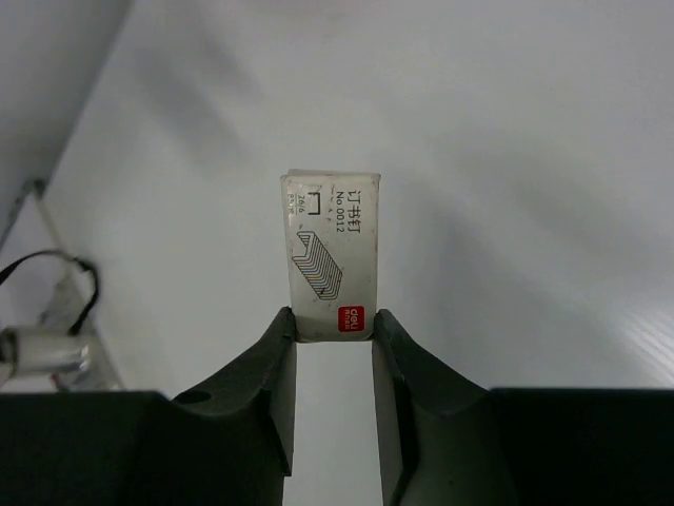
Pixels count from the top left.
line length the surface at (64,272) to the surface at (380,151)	0.520 m
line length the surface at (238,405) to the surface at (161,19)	0.629 m
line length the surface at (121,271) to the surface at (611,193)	0.539 m
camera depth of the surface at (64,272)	0.600 m
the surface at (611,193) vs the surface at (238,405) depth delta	0.187 m
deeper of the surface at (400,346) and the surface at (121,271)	the surface at (121,271)
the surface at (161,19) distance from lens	0.545 m
